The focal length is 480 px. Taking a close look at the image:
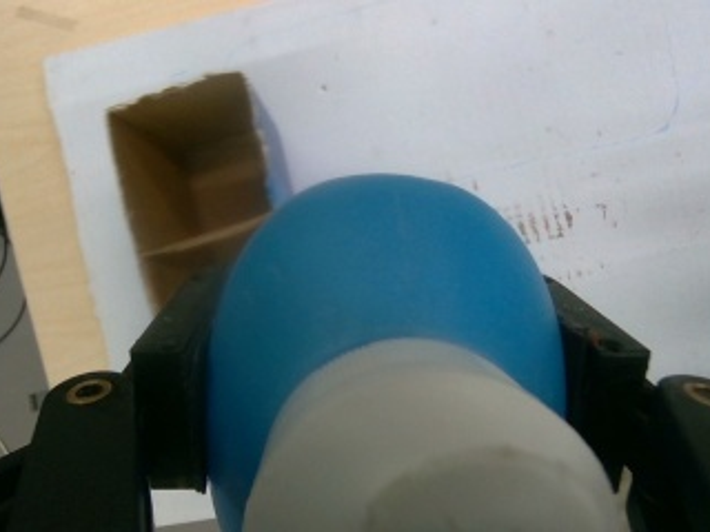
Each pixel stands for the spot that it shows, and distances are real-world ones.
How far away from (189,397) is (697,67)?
22.23 inches

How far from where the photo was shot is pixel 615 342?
0.081 metres

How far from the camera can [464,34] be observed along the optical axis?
0.465 m

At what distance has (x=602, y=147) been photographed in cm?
47.4

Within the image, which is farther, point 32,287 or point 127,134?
point 32,287

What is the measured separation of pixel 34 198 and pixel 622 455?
565 mm

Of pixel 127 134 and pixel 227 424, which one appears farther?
pixel 127 134

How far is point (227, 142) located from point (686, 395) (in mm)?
448

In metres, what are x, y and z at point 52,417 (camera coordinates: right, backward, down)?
(-0.040, -0.060, 0.020)

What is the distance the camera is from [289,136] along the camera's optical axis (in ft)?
1.537

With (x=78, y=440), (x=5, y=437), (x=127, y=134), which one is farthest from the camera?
(x=5, y=437)

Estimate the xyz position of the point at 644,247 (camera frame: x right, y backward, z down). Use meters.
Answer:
(0.278, -0.485, -0.018)

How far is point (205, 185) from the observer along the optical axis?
18.26 inches

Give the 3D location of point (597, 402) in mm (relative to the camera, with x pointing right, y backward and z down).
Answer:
(39, -80, 22)

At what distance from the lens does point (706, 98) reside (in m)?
0.474

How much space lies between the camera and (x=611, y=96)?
1.545 feet

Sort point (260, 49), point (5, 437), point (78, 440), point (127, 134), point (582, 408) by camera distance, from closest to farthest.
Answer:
point (78, 440) < point (582, 408) < point (127, 134) < point (260, 49) < point (5, 437)

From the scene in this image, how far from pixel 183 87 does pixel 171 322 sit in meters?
0.272

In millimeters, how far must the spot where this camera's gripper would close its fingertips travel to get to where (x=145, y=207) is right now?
275

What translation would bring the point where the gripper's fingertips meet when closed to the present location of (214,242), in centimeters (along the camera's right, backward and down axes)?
(-9.6, -20.4, -2.3)

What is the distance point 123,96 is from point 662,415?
51.8cm

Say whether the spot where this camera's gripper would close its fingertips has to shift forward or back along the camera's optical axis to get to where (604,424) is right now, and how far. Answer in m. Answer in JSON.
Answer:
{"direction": "back", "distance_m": 0.033}

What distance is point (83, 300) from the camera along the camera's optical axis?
0.492 metres

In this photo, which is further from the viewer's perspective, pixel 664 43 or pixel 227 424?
pixel 664 43

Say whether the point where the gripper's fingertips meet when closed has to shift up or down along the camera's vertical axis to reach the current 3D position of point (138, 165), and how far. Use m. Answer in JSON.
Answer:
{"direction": "up", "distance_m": 0.082}

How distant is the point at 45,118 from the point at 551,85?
50.6cm

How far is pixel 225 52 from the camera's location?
1.514 ft
